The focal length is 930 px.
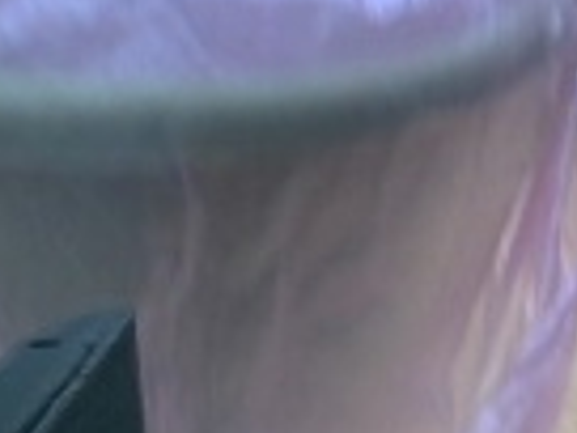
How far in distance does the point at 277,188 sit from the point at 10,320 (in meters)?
0.044

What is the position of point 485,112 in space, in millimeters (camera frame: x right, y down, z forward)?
(36, -19, 165)

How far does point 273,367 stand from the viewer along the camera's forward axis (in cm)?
16.4

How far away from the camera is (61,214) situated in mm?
136

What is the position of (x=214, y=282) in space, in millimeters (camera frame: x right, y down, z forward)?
(-11, 11, 148)

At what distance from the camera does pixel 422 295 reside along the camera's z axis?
18.0 cm

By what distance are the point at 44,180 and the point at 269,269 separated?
0.038 m

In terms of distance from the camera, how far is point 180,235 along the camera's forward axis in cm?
14.1

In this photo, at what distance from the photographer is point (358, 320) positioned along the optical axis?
0.562ft

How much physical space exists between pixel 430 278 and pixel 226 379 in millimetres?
46

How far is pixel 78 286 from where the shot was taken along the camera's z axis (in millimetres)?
142

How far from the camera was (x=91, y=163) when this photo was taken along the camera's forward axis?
0.433 ft

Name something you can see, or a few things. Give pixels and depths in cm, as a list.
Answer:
- bag (142, 222): 13.9 cm

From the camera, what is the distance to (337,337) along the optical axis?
0.559 feet
